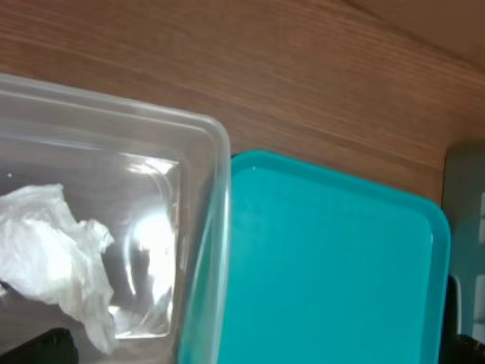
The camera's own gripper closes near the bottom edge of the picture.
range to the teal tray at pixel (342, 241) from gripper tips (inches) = 13.3
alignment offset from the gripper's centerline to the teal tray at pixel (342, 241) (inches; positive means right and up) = 3.5, -5.5
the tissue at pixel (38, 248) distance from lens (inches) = 10.3
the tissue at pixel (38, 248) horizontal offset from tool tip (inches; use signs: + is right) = -6.0
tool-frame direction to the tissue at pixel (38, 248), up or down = down
